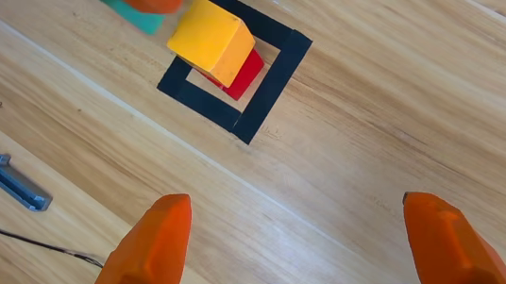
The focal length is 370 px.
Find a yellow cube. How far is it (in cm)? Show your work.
Position in the image: (212, 40)
Edge pixels: (181, 20), (245, 60)
Size in pixels = √((245 - 181)² + (60 - 20)²) = 75 px
Actual size ≈ 5.0 cm
Depth = focal length · actual size / size in pixels = 370 · 5.0 / 75 = 24.7 cm
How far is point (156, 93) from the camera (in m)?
0.33
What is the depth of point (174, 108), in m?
0.33
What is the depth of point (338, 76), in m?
0.30
